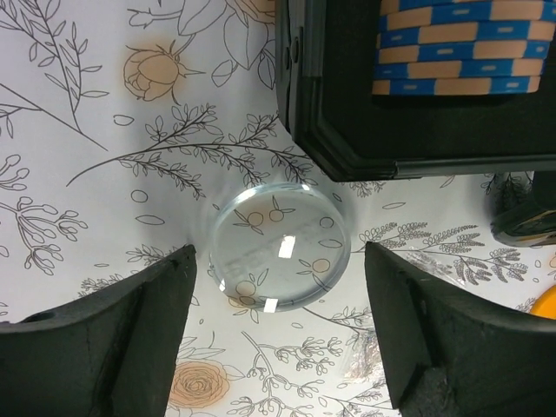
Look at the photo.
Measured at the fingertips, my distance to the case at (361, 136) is 7.7 centimeters.
